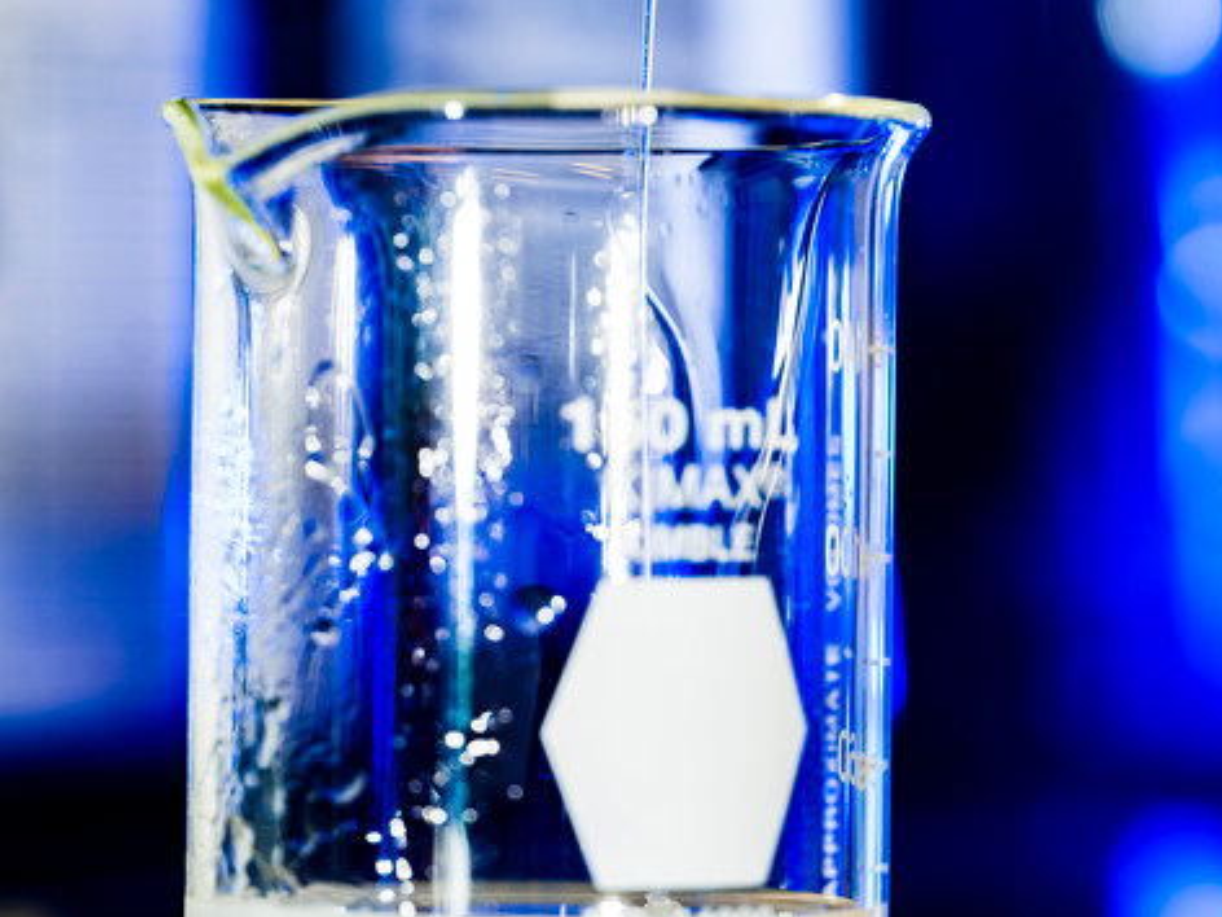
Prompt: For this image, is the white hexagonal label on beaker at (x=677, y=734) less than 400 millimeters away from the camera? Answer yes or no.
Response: yes

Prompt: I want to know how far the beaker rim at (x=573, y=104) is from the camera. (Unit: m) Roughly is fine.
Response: 0.31 meters

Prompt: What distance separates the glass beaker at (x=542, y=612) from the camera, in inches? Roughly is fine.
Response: 12 inches

